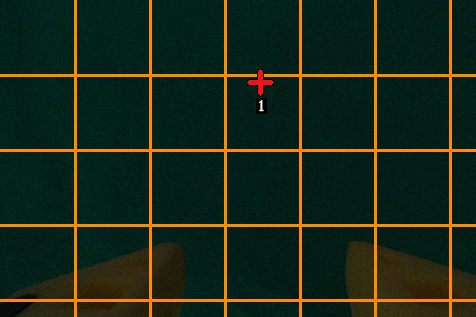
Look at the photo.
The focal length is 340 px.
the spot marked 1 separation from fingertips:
0.153 m
